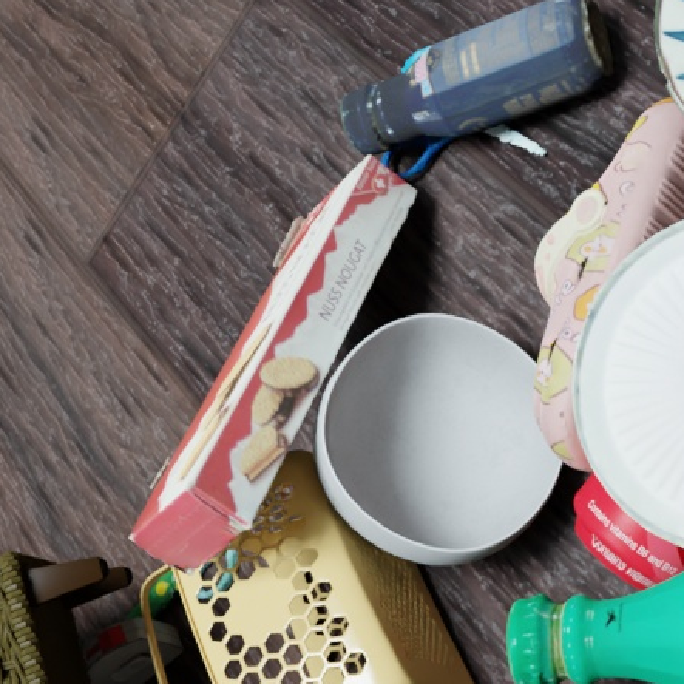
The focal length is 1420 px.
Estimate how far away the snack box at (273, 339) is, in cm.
78.4
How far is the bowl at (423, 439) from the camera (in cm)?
76.9
